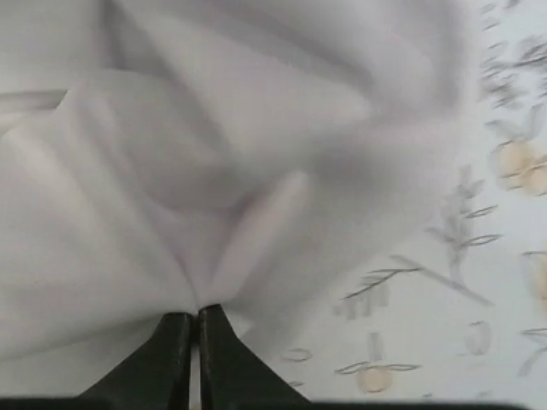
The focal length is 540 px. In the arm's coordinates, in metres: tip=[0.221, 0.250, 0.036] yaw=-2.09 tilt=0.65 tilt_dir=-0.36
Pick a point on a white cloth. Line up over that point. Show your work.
White cloth: pixel (57, 122)
Where the gripper would land: (201, 293)
Offset right in the image ≈ -0.041 m
Offset up in the image ≈ 0.050 m
Image right, in the arm's axes = (cos(yaw), sin(yaw)) = (cos(-2.09), sin(-2.09)) = (-0.496, -0.868)
Image up, in the arm's axes = (-sin(yaw), cos(yaw)) = (0.868, -0.496)
Move = offset right · image right + offset up · image up = -0.041 · (-0.496, -0.868) + 0.050 · (0.868, -0.496) = (0.064, 0.011) m
New position = tip + move = (0.221, 0.250) + (0.064, 0.011) = (0.285, 0.261) m
Distance to move = √(0.064² + 0.011²) = 0.065 m
Lined up already (within 0.02 m)? 0.065 ≥ 0.02, so no
